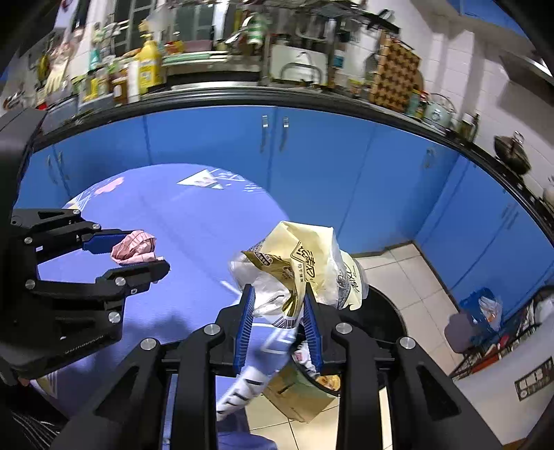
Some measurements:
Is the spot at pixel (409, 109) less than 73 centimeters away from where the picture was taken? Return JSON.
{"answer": false}
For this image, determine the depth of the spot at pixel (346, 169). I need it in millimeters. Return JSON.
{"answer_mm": 724}
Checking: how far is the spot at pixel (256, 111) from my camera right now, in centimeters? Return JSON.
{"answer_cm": 50.8}
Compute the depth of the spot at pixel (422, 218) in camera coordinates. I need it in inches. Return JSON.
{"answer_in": 43.3}
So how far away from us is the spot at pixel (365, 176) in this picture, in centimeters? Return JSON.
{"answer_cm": 76.3}
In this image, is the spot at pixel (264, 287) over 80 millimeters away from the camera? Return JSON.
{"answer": true}
